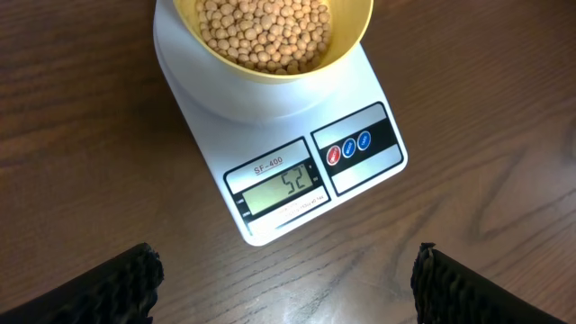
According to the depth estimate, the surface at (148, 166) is 8.8 inches from the camera.
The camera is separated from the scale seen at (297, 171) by 8.9 inches.
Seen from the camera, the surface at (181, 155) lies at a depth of 9.0 inches.
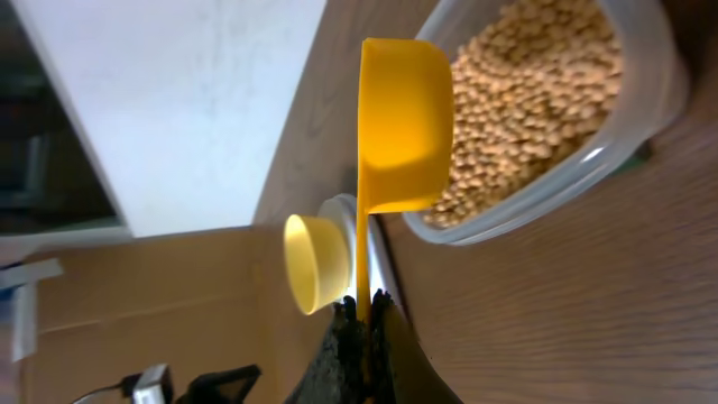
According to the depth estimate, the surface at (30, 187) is 36.3 inches from the camera.
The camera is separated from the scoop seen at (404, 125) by 4.5 inches.
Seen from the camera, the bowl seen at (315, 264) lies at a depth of 15.2 inches.
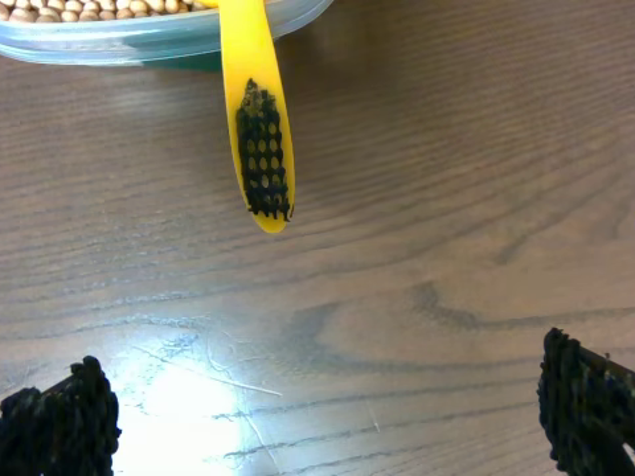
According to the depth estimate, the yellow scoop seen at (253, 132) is 6.1 inches from the camera.
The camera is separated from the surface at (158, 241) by 9.0 inches.
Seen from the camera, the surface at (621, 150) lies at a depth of 10.7 inches.
